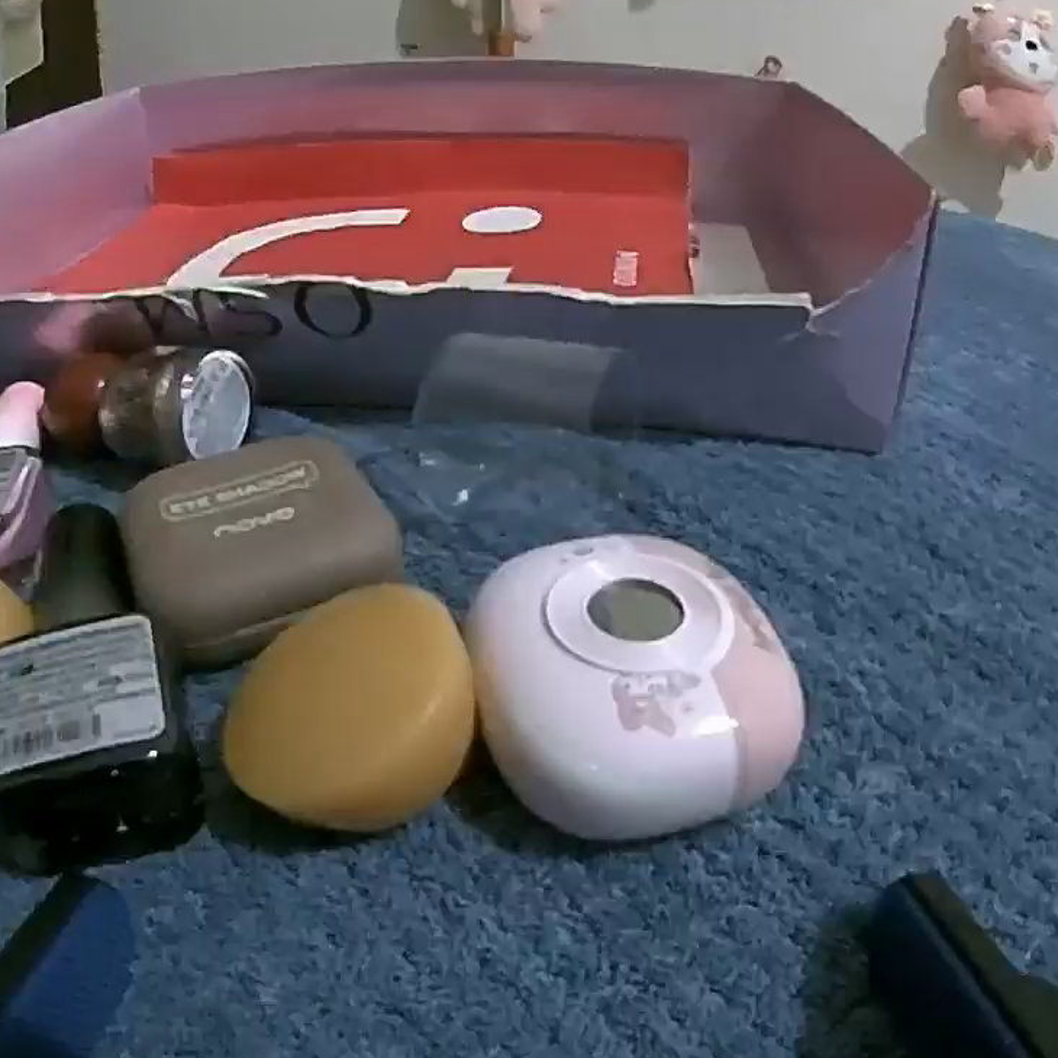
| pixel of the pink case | (635, 684) |
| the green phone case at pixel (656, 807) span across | Not visible |
